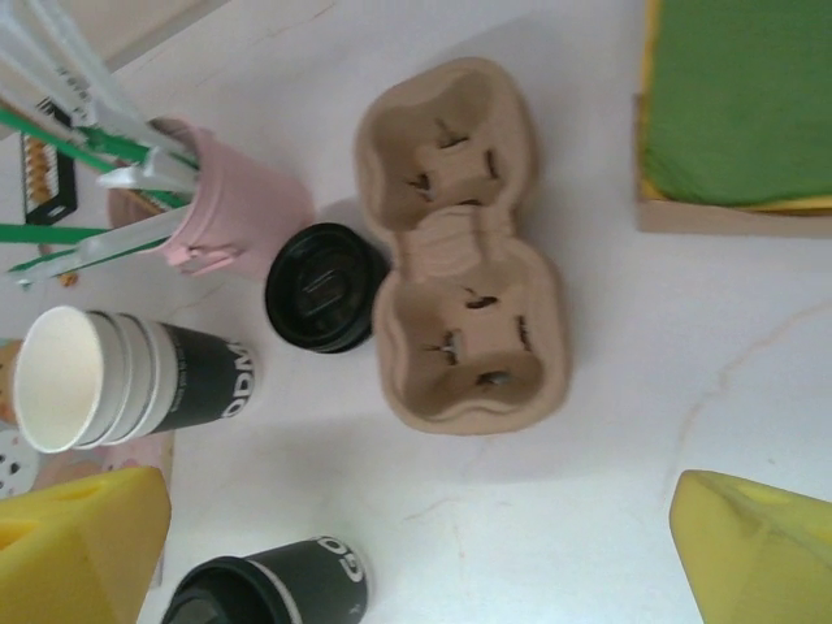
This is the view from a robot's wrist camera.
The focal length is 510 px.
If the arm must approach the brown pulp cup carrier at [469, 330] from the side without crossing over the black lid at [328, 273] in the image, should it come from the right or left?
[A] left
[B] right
[B] right
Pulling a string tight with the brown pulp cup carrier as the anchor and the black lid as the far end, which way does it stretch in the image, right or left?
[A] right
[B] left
[B] left
